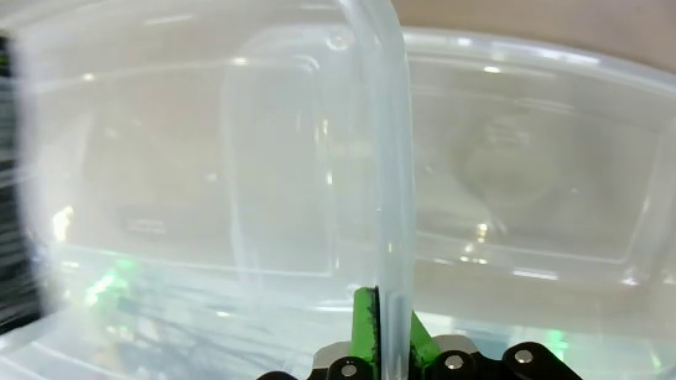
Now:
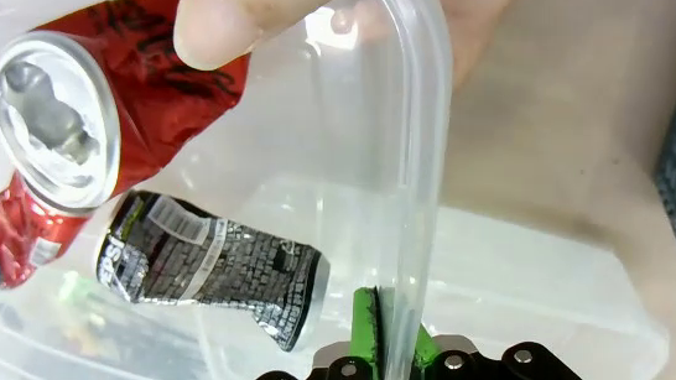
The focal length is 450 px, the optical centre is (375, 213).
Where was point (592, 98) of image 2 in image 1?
out of view
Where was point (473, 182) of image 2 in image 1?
[534, 29]
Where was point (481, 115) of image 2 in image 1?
out of view
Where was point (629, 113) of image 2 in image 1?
out of view
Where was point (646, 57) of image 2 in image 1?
out of view
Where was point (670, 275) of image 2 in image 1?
out of view
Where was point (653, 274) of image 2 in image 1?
out of view
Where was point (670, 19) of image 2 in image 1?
out of view
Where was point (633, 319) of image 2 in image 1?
out of view
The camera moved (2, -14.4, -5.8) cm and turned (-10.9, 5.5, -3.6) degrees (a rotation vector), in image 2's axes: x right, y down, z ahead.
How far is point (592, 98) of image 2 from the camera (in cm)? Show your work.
Same point in image 1: out of view, so can't triangulate
Depth ~ 25.7 cm
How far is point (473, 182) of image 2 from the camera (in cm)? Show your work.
Same point in image 1: (534, 29)
Lens distortion: too large to triangulate
Depth ~ 30.9 cm
